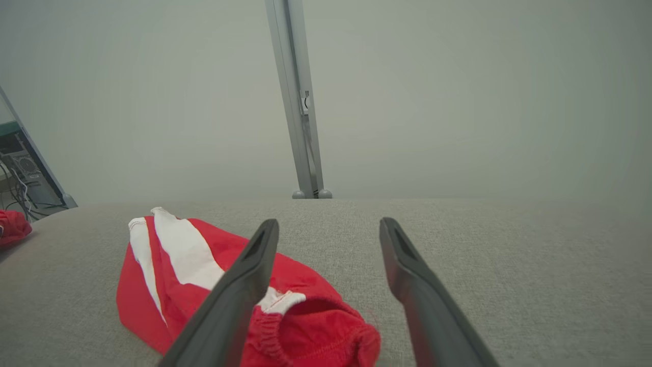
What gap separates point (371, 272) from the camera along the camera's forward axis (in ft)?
0.802

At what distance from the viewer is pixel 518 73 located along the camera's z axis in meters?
0.480

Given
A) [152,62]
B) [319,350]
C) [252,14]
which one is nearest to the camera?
[319,350]

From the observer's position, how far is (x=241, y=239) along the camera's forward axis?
272mm

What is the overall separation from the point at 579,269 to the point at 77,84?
1131 millimetres

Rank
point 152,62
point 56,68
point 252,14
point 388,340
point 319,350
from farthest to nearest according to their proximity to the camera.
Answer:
point 56,68 → point 152,62 → point 252,14 → point 388,340 → point 319,350

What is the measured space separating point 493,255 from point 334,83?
480 mm

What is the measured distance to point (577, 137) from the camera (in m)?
0.508

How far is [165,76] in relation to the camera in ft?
2.059

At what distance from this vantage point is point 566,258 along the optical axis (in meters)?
0.241

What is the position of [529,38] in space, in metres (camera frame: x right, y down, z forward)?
(0.386, -0.313, 0.448)

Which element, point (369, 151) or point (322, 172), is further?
point (322, 172)

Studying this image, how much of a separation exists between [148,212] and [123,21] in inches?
20.17

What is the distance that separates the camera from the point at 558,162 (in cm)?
54.2

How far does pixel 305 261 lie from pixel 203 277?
9.8cm

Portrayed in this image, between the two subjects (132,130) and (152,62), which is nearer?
(152,62)

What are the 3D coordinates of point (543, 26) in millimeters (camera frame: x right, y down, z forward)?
(402, -329, 434)

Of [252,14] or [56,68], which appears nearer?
[252,14]

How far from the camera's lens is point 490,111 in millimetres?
526

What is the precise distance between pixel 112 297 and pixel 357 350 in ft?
0.849

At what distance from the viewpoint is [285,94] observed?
60.0cm

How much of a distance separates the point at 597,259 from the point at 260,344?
12.75 inches

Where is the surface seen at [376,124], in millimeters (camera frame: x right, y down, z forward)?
(122, -191, 594)
